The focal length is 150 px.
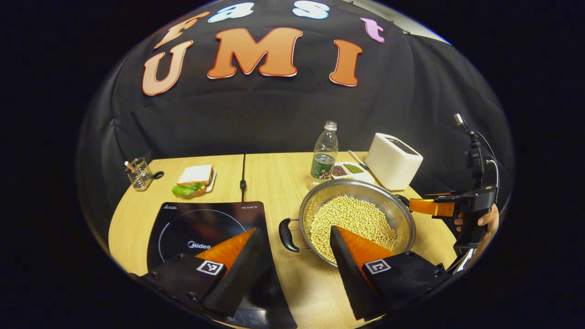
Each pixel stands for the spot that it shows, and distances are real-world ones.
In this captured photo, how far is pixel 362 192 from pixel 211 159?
54.9cm

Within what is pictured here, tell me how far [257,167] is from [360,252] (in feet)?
1.462

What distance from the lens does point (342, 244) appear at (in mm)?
103

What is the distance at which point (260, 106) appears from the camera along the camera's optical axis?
1.640ft

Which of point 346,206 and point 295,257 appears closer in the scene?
point 295,257

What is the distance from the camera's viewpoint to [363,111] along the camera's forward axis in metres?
0.591

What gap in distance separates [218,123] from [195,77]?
0.242 meters

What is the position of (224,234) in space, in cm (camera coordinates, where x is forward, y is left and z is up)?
(22.9, 12.9, -14.7)

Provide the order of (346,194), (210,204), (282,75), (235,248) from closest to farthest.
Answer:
(235,248), (210,204), (346,194), (282,75)

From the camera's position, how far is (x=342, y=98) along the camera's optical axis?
542 mm

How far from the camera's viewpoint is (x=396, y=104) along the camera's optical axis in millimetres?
574

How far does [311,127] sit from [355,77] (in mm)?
339

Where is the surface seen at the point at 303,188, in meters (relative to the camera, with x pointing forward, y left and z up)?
(0.410, -0.034, -0.072)

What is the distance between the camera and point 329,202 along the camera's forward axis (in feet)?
1.090

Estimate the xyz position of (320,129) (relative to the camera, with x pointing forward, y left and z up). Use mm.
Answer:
(612, -126, 185)

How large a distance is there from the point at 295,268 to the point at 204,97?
2.099ft

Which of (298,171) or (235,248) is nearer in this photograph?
(235,248)

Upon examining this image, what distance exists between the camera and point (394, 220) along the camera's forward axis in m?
0.266

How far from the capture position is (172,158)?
50.3 centimetres

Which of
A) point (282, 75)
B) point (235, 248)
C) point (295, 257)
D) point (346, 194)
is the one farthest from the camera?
point (282, 75)

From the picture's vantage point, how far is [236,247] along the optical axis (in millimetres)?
97

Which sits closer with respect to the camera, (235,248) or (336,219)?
(235,248)

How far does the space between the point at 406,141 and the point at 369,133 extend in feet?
1.070
